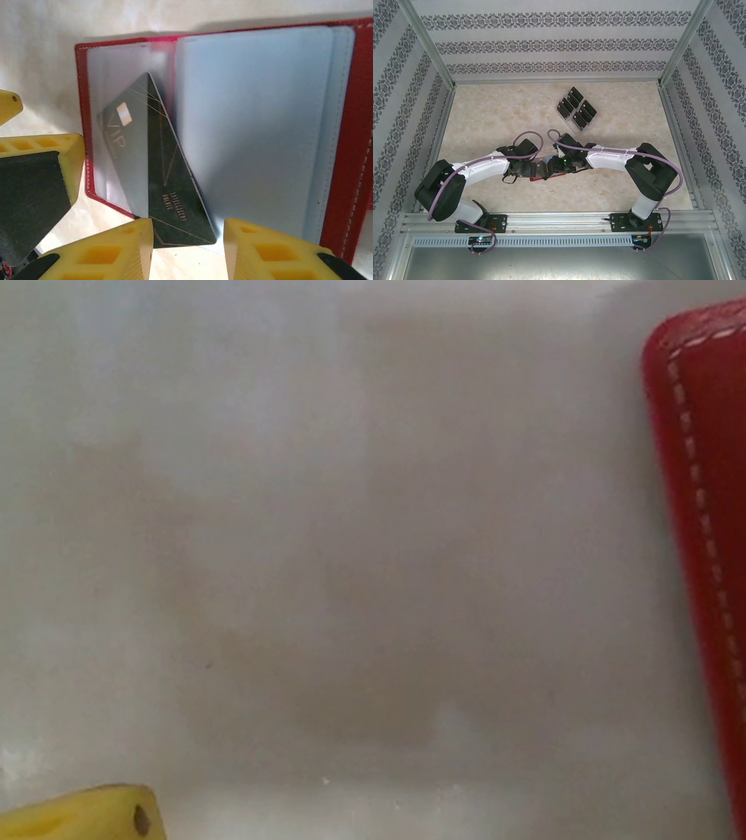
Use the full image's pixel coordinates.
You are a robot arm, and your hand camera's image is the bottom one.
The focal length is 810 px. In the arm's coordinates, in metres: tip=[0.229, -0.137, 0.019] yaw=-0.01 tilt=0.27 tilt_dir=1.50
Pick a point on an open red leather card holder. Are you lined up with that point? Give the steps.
Open red leather card holder: pixel (720, 548)
Spot straight below the gripper: (494, 787)
Offset right in the image ≈ 0.027 m
Offset up in the image ≈ 0.032 m
Image right, in the arm's axes = (cos(yaw), sin(yaw)) = (cos(-0.01), sin(-0.01)) = (1.000, -0.010)
Image up, in the arm's axes = (-sin(yaw), cos(yaw)) = (0.010, 1.000)
Move = offset right · image right + offset up · image up = 0.027 · (1.000, -0.010) + 0.032 · (0.010, 1.000) = (0.027, 0.032) m
Target = tip + move = (0.229, -0.137) + (0.027, 0.032) = (0.256, -0.105) m
Length of the move = √(0.027² + 0.032²) = 0.042 m
Lined up (within 0.02 m)? 0.042 ≥ 0.02, so no
